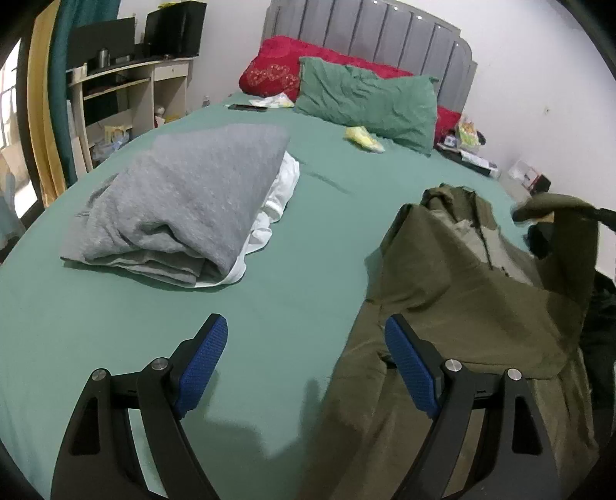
Which of point (447, 212) and the bed at (116, 327) is at the greater distance from the camera? Tell me briefly. Of the pair point (447, 212) and the bed at (116, 327), the one farther out is point (447, 212).
Verify: point (323, 412) has smaller depth from the camera than point (372, 299). yes
Please identify which of point (451, 105) and point (161, 272) is nearest the camera. Tell me briefly. Measured from the camera, the closer of point (451, 105) and point (161, 272) is point (161, 272).
